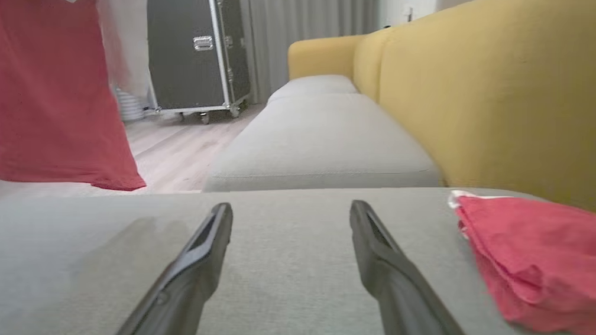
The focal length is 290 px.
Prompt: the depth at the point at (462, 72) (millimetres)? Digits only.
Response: 633

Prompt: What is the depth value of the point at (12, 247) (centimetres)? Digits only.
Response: 34.7

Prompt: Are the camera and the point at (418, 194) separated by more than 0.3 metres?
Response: yes

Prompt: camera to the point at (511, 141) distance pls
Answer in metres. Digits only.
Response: 0.545

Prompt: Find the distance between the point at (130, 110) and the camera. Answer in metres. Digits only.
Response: 3.121

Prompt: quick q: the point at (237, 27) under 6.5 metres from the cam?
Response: yes

